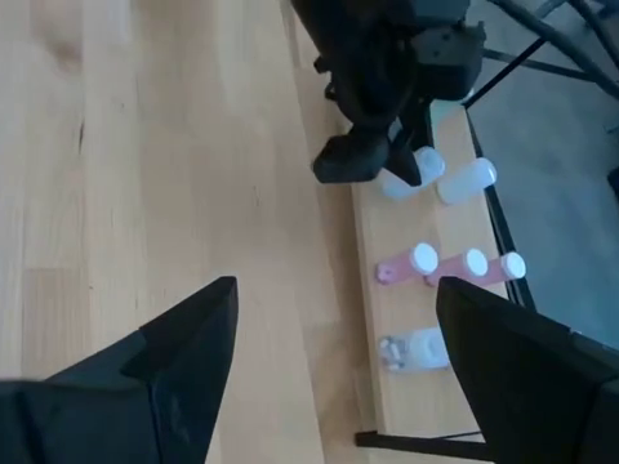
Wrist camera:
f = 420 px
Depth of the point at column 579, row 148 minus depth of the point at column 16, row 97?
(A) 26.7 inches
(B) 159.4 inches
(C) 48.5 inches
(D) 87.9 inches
D
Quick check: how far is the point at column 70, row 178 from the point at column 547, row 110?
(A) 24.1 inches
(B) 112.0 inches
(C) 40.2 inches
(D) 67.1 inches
B
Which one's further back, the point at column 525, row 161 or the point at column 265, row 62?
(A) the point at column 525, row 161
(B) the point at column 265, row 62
A
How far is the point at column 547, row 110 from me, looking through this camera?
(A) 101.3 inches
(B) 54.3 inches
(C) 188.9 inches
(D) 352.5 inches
A
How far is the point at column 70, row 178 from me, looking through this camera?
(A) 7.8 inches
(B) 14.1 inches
B
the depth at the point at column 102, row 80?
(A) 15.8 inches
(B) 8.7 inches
A
